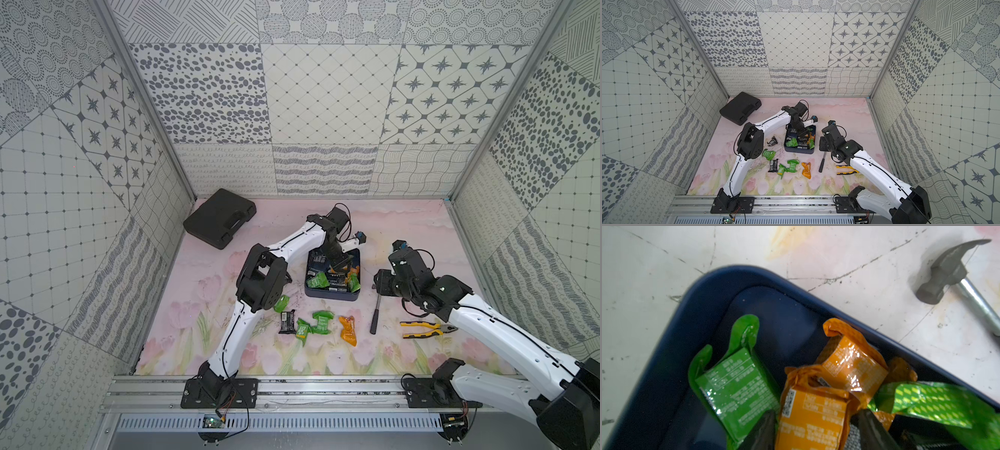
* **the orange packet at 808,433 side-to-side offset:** Left 0.4 cm.
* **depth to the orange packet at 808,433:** 8.2 cm.
